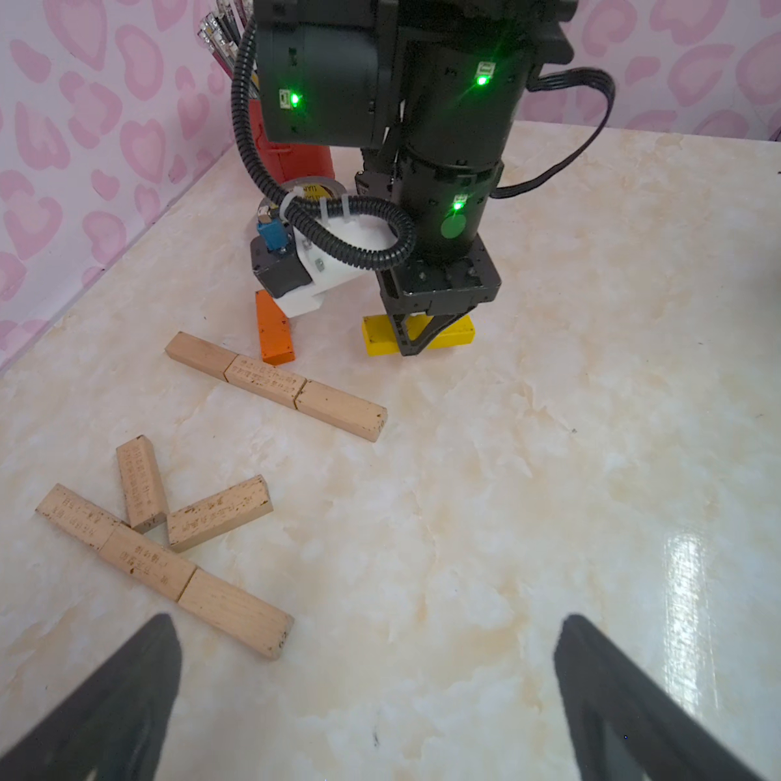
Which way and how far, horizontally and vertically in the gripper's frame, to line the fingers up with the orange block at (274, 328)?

The gripper should go 8.9 centimetres to the left and 5.4 centimetres down.

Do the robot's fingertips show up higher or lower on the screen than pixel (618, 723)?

In the image, the robot's fingertips appear higher than pixel (618, 723).

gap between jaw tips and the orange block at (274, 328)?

Something like 35.1 centimetres.

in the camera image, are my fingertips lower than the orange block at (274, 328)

Yes.

